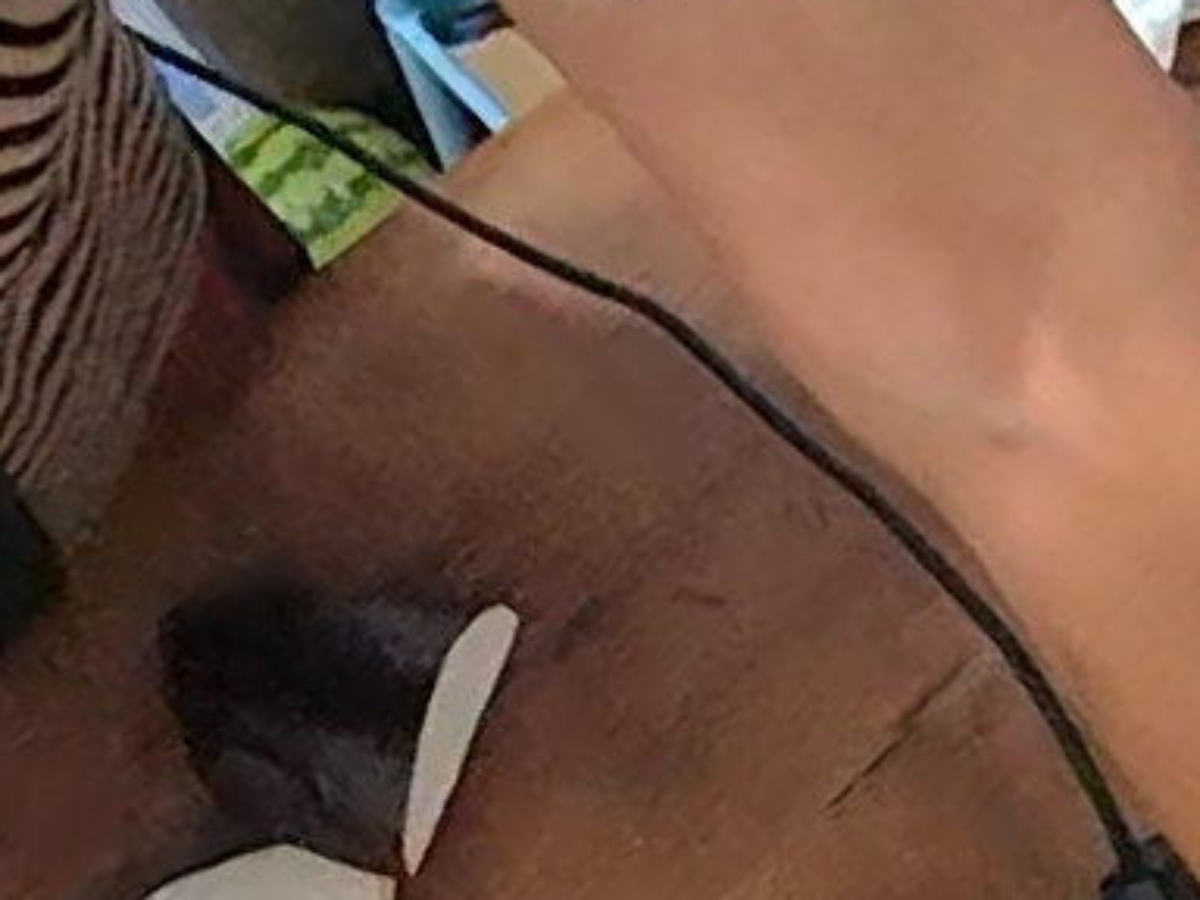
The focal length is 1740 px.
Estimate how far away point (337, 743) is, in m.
0.546
